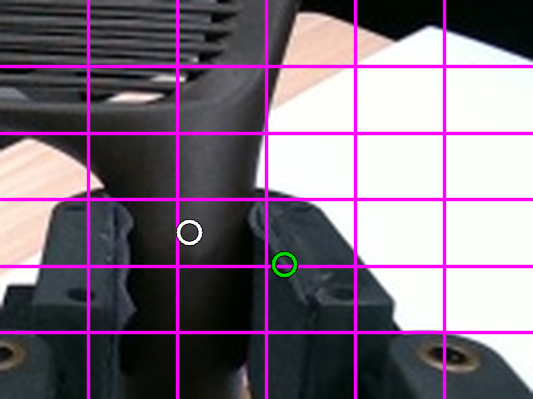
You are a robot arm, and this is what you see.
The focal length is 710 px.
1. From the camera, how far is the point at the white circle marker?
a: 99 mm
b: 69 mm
a
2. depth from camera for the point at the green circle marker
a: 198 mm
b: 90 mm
b
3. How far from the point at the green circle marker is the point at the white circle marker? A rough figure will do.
16 mm.
